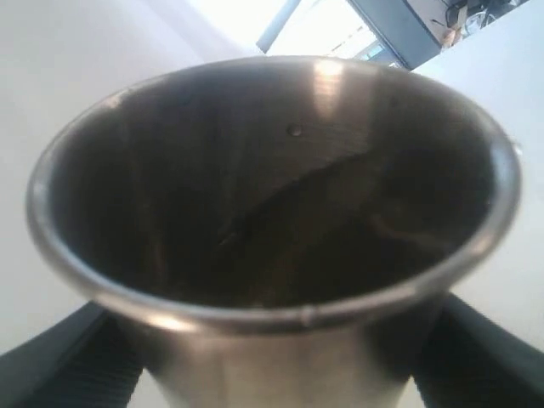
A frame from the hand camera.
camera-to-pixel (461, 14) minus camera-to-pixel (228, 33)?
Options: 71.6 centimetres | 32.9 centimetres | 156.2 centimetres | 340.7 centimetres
156.2 centimetres
